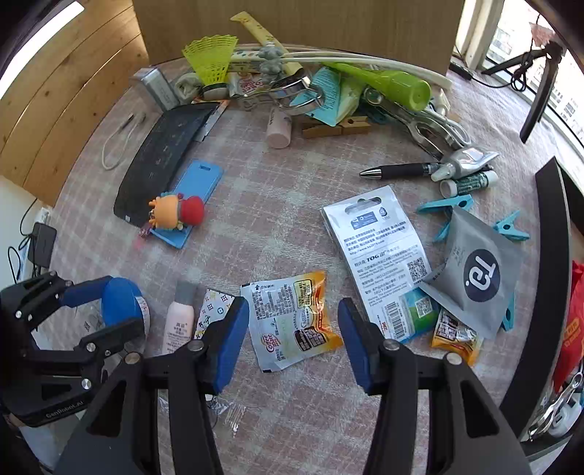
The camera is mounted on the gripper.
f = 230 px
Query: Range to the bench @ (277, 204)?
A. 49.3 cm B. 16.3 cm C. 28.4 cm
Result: B
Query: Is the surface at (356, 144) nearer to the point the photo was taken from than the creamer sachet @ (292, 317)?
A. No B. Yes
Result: A
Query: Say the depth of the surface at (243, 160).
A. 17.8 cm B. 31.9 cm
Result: A
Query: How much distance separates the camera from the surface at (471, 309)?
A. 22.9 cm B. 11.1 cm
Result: B
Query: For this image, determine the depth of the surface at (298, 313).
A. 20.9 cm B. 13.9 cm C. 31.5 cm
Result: B
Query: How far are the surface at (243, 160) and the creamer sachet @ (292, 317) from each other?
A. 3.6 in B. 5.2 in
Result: B
